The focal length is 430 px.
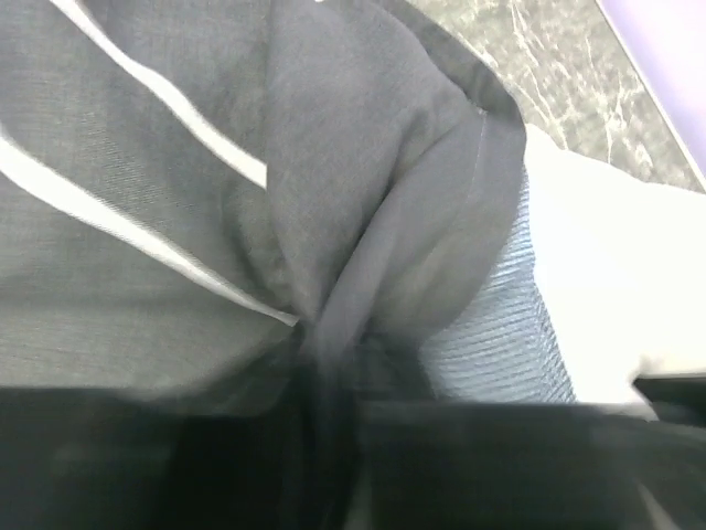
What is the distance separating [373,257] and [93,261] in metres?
0.088

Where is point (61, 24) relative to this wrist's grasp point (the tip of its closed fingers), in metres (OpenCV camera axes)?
(-0.097, -0.104, 0.002)

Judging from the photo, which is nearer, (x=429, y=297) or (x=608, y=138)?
(x=429, y=297)

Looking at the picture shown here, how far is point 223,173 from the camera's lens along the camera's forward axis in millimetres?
148

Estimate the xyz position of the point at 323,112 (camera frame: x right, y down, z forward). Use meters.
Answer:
(-0.009, -0.052, 0.144)

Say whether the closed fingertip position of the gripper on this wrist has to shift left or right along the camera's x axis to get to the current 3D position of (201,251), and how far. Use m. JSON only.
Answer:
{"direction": "left", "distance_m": 0.043}

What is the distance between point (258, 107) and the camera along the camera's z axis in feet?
0.498

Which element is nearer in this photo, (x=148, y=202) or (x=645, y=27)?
(x=148, y=202)

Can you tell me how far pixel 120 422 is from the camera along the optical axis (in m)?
0.043

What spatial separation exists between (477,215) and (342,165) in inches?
1.84

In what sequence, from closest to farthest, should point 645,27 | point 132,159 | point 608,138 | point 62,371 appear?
1. point 62,371
2. point 132,159
3. point 608,138
4. point 645,27

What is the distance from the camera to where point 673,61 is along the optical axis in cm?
53.9

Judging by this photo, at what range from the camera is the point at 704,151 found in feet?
1.772

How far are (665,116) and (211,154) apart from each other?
580 millimetres

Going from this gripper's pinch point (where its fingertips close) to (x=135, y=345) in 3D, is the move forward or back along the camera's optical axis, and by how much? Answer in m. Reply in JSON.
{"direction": "back", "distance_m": 0.022}

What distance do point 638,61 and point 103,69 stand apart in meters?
0.615

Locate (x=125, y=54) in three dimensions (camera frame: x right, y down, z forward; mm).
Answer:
(-82, -77, 155)

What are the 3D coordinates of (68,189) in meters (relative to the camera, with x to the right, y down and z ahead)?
(-0.091, -0.025, 0.138)

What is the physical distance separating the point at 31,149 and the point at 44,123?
0.010 meters

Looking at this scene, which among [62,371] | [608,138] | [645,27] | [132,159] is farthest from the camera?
[645,27]

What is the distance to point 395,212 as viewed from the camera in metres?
0.133

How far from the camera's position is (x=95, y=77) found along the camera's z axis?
15.0 cm

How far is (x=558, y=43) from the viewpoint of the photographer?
1.623 feet

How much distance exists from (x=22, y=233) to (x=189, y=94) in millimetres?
71

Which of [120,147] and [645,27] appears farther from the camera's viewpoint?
[645,27]

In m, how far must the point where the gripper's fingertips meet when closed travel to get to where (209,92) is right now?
0.093

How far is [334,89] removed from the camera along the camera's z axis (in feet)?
0.481
